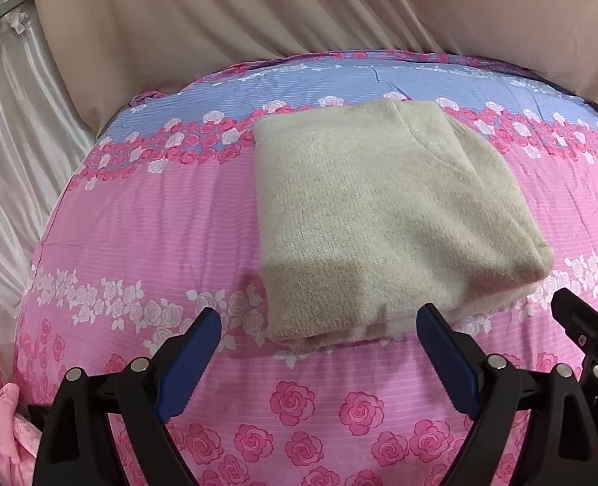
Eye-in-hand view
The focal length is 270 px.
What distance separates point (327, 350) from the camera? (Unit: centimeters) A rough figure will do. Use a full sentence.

The distance between the lens and point (327, 350) is 21 centimeters.

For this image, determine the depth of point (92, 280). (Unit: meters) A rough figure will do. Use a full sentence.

The z-distance from the camera to point (92, 280) is 0.28 meters.

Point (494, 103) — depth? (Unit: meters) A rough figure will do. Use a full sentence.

The depth of point (494, 103) is 0.35 meters.

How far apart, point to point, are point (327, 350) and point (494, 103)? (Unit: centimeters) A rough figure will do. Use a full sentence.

Taking depth into account, point (327, 350) and point (494, 103) are 50 centimeters apart.

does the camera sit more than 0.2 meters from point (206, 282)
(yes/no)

Yes.

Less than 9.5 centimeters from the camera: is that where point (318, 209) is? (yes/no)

No.

